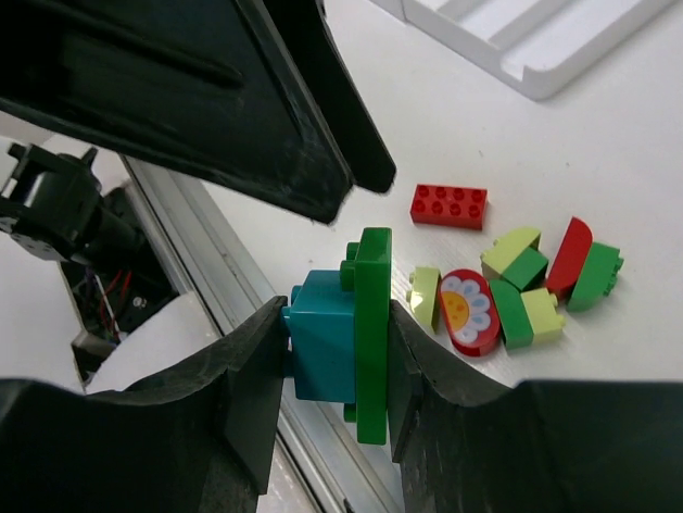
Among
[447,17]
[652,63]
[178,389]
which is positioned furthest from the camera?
[447,17]

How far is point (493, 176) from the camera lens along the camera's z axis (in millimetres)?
391

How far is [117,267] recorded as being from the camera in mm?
471

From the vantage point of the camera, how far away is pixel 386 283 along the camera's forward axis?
117 millimetres

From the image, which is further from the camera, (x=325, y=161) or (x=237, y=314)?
(x=237, y=314)

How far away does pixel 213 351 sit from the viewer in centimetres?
9.6

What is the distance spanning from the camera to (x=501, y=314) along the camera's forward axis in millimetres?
306

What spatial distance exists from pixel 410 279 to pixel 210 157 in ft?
0.87

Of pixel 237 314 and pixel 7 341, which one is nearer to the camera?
pixel 237 314

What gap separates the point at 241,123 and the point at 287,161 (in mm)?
13

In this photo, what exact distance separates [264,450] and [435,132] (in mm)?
389

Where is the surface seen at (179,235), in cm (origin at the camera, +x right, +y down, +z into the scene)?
(-18.5, -2.4, 49.0)

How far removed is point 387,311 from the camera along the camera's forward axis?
0.403 ft

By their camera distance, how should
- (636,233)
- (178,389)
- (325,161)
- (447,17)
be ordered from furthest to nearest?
(447,17) > (636,233) > (325,161) > (178,389)

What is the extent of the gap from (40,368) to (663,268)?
0.60m

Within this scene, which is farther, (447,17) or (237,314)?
(447,17)

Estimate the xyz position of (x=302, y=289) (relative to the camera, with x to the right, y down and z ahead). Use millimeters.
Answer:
(-12, 11, 137)

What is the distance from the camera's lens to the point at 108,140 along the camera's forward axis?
0.10 meters

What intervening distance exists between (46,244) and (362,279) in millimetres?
379

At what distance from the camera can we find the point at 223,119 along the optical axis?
0.323 feet

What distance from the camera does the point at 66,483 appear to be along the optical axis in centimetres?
4.0

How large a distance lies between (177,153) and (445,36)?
45.6 cm

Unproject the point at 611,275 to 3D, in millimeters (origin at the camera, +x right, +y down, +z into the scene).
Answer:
(192, 14, 295)
